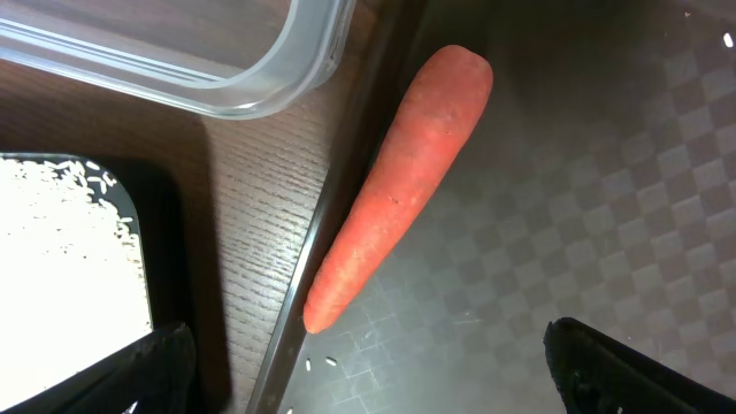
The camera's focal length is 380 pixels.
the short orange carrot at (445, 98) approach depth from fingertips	6.8cm.
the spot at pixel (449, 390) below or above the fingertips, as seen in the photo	Below.
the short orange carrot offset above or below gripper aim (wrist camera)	Up: 4.8cm.
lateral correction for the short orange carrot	Right: 2.8cm.
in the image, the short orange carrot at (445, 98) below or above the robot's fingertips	Above.
